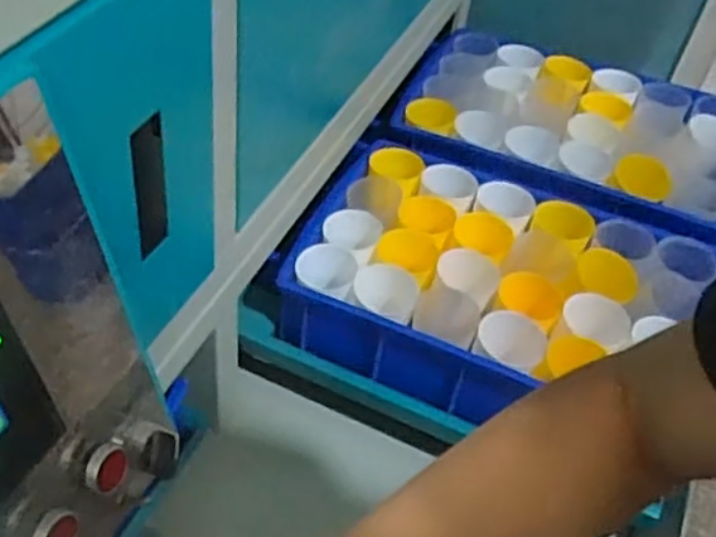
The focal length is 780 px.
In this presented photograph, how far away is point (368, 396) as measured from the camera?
2.643 ft

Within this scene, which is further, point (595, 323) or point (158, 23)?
point (595, 323)

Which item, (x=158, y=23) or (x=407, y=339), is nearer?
(x=158, y=23)

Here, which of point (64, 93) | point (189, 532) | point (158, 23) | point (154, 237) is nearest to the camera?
point (64, 93)

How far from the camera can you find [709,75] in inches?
57.70

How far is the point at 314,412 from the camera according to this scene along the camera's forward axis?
0.864 meters

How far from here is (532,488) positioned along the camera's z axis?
1.233 ft

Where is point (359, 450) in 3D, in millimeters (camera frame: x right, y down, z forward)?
(0, 192, 839)

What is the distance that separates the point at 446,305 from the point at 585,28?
0.968 meters

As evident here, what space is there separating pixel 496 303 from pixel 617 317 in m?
0.110

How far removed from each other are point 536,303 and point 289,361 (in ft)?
0.832

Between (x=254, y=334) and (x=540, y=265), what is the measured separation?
0.983 ft

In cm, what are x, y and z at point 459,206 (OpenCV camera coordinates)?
(10.6, -6.7, 85.6)

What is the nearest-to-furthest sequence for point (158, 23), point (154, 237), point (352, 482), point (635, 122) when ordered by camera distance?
point (158, 23), point (154, 237), point (352, 482), point (635, 122)

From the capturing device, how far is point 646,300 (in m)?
0.799

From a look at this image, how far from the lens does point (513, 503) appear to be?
1.227 feet

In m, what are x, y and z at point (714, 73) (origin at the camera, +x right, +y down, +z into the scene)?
(0.622, -0.345, 1.469)

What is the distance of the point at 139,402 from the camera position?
1.503 ft

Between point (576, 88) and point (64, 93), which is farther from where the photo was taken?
point (576, 88)

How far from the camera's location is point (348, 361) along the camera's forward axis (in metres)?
0.802

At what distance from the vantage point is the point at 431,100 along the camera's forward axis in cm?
98.3

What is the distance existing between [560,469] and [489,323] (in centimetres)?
39.1

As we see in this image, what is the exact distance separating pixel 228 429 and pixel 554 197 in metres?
0.435
